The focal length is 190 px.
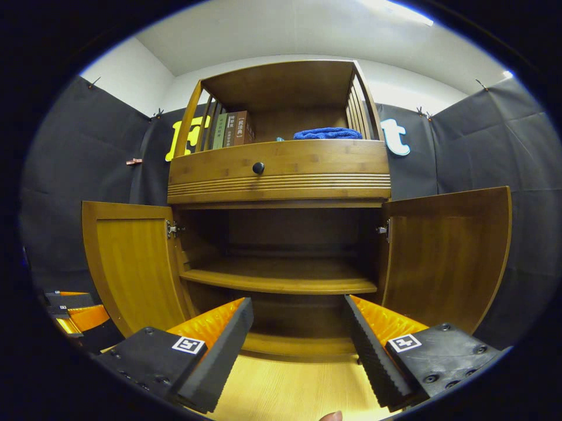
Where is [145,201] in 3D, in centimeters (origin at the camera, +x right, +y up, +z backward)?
(-80.5, 6.6, -90.0)

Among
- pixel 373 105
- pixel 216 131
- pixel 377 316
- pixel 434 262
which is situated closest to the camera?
pixel 377 316

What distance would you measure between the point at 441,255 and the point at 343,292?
0.872 feet

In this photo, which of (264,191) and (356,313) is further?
(264,191)

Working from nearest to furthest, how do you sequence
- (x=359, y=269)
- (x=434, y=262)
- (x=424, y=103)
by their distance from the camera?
(x=434, y=262) → (x=359, y=269) → (x=424, y=103)

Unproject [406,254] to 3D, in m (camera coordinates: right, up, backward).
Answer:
(0.221, -0.089, -0.270)

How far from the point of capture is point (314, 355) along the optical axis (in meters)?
0.40

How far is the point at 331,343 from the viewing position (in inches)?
18.23

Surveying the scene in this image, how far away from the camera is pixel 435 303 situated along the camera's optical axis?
0.16 m

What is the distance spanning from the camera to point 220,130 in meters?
0.66

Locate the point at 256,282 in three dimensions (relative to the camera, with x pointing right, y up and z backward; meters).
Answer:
(-0.067, -0.216, -0.461)

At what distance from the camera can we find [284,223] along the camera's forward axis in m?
0.80

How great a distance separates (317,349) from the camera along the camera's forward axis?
43.8 cm

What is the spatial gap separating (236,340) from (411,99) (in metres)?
1.62

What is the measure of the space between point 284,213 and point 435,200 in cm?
63.9

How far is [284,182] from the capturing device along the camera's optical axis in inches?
15.73

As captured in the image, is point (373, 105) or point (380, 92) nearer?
point (373, 105)

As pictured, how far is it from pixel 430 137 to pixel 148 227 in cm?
150.2

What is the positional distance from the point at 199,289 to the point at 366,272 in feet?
1.85

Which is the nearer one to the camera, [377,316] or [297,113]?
[377,316]

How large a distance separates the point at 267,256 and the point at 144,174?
0.93 metres

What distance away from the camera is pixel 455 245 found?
0.15m

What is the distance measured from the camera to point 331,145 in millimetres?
388
